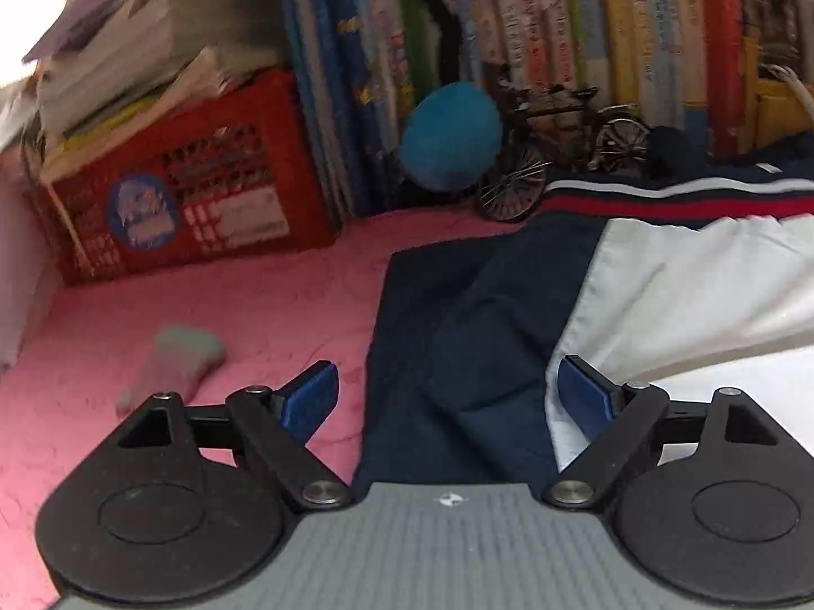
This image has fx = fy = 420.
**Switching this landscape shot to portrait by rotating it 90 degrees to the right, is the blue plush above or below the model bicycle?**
Above.

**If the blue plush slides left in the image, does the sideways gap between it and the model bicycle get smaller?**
No.

